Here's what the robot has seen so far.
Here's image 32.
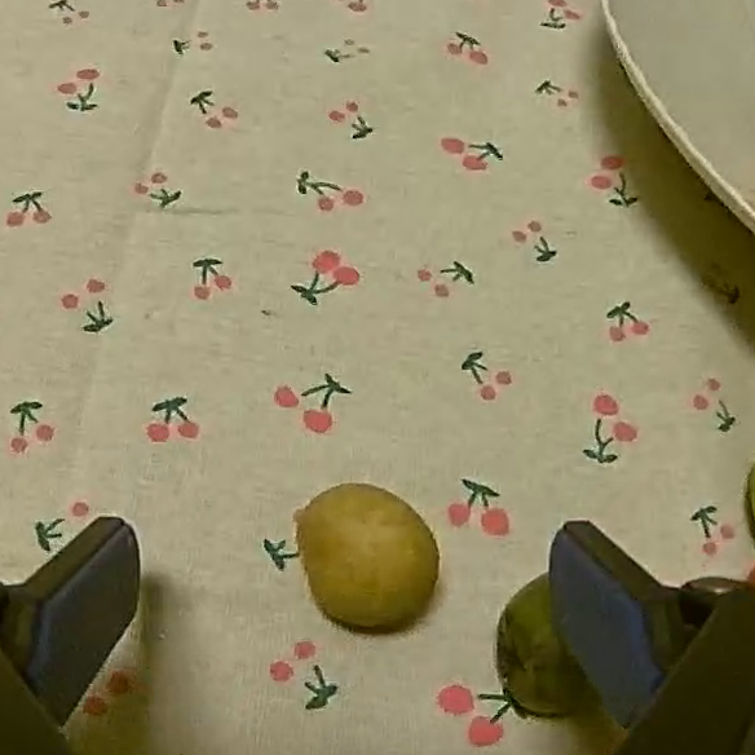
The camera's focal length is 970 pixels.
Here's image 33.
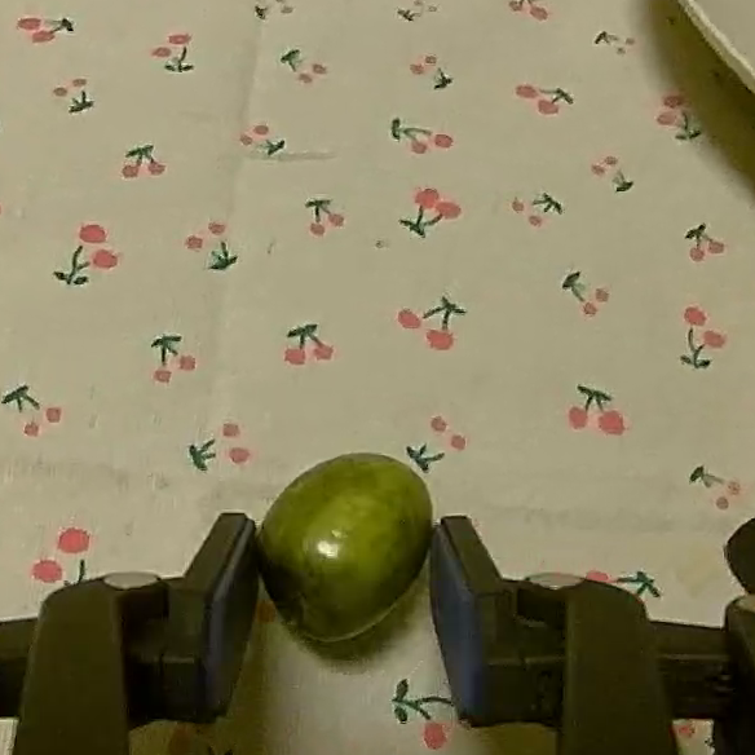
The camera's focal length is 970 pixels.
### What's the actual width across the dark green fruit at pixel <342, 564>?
roughly 0.031 m

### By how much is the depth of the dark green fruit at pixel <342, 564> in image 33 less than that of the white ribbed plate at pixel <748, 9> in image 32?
0.166 m

